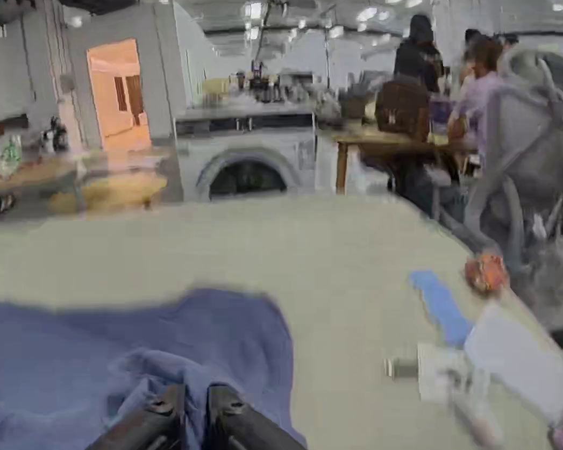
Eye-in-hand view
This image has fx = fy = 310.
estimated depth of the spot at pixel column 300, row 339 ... 43.7 cm
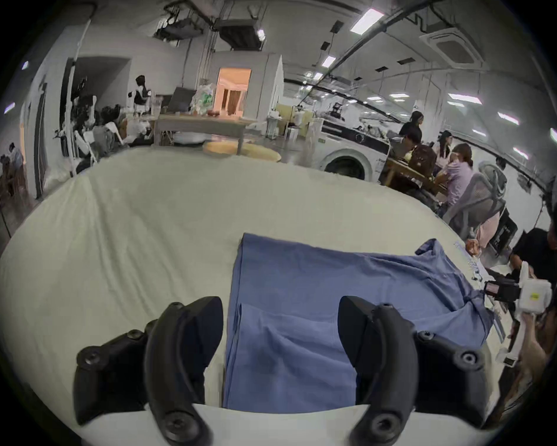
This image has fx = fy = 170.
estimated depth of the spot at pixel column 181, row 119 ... 72.9 cm
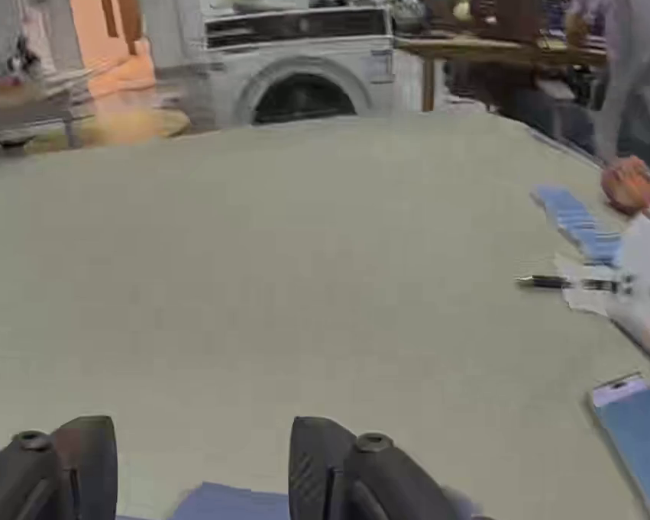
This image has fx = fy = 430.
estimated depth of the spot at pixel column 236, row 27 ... 118.6 cm
